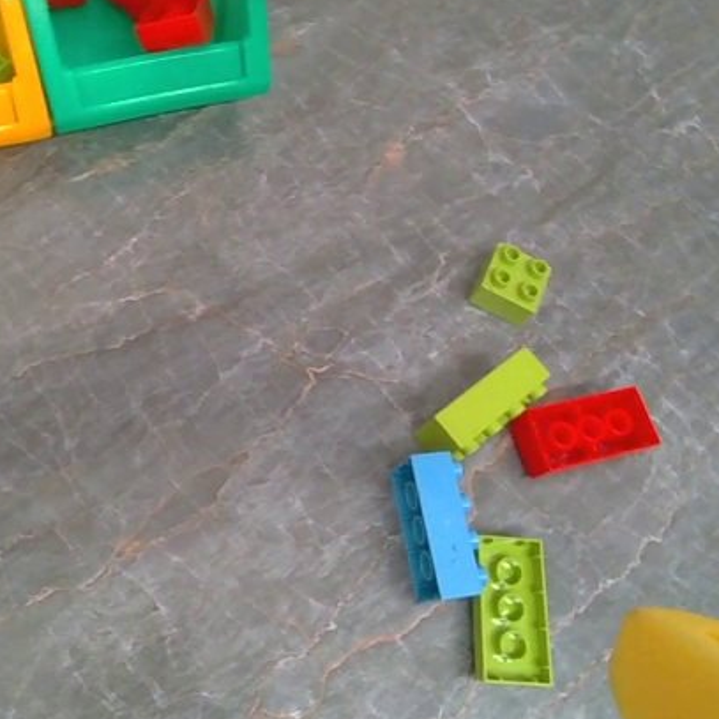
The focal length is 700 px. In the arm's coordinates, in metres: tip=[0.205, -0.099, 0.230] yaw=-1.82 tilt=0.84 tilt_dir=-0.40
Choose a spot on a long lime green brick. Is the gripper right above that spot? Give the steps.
Long lime green brick: pixel (511, 387)
Going straight down, the gripper lands at: (191, 649)
Error right in the picture ~ 0.148 m
Error up in the picture ~ 0.115 m
Picture right, in the arm's axes = (cos(yaw), sin(yaw)) = (cos(-1.82), sin(-1.82)) = (-0.247, -0.969)
Picture up, in the arm's axes = (-sin(yaw), cos(yaw)) = (0.969, -0.247)
Move = error right * picture right + error up * picture up = 0.148 * (-0.247, -0.969) + 0.115 * (0.969, -0.247) = (0.075, -0.172) m
New position = tip + move = (0.205, -0.099) + (0.075, -0.172) = (0.280, -0.271) m
Length of the move = sqrt(0.075**2 + (-0.172)**2) = 0.188 m
Lined up (within 0.02 m)? 0.188 >= 0.02, so no
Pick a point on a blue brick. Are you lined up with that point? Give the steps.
Blue brick: pixel (440, 546)
Going straight down, the gripper lands at: (191, 649)
Error right in the picture ~ 0.104 m
Error up in the picture ~ 0.040 m
Picture right, in the arm's axes = (cos(yaw), sin(yaw)) = (cos(-1.82), sin(-1.82)) = (-0.247, -0.969)
Picture up, in the arm's axes = (-sin(yaw), cos(yaw)) = (0.969, -0.247)
Move = error right * picture right + error up * picture up = 0.104 * (-0.247, -0.969) + 0.040 * (0.969, -0.247) = (0.013, -0.111) m
New position = tip + move = (0.205, -0.099) + (0.013, -0.111) = (0.218, -0.210) m
Length of the move = sqrt(0.013**2 + (-0.111)**2) = 0.112 m
Lined up (within 0.02 m)? 0.112 >= 0.02, so no
